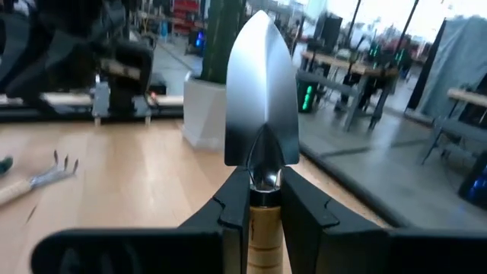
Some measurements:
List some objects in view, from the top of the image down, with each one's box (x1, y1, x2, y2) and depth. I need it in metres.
1. green cactus: [200, 0, 247, 84], 0.444 m
2. gray curtain: [415, 17, 487, 118], 3.569 m
3. wooden workbench: [301, 51, 399, 77], 2.951 m
4. white plant pot: [182, 77, 226, 151], 0.475 m
5. black computer tower: [297, 80, 317, 113], 3.521 m
6. wooden workbench: [447, 88, 487, 107], 2.262 m
7. wooden workbench: [0, 121, 385, 274], 0.404 m
8. black computer tower: [458, 151, 487, 210], 2.094 m

